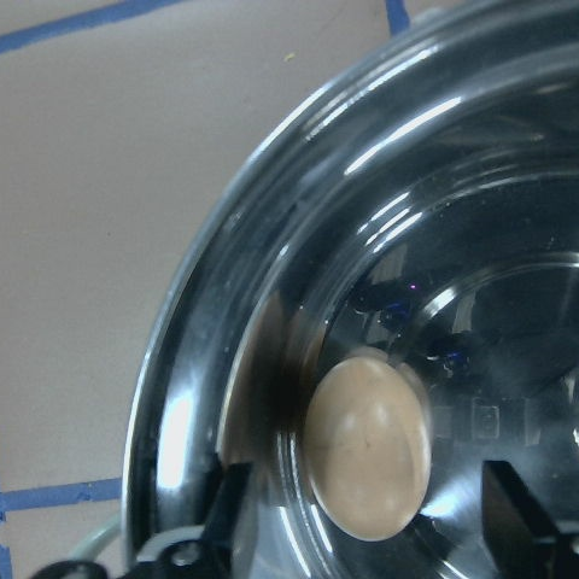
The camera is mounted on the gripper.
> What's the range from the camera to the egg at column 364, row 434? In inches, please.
around 7.2 inches
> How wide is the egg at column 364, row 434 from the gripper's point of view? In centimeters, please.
around 4.5 centimeters
